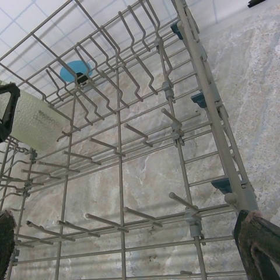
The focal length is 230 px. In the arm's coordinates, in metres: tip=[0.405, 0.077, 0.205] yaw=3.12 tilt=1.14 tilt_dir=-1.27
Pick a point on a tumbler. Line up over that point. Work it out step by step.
Tumbler: pixel (36, 119)
Going straight down, the gripper lands at: (232, 263)
Error right in the picture ≈ -0.203 m
Error up in the picture ≈ 0.193 m
Picture right, in the arm's axes = (cos(yaw), sin(yaw)) = (cos(3.12), sin(3.12)) = (-1.000, 0.022)
Picture up, in the arm's axes = (-sin(yaw), cos(yaw)) = (-0.022, -1.000)
Move = error right × picture right + error up × picture up = -0.203 × (-1.000, 0.022) + 0.193 × (-0.022, -1.000) = (0.199, -0.197) m
New position = tip + move = (0.405, 0.077) + (0.199, -0.197) = (0.604, -0.120) m
Distance to move = √(0.199² + (-0.197)²) = 0.280 m
Lined up before the move (within 0.02 m)? 0.280 ≥ 0.02, so no
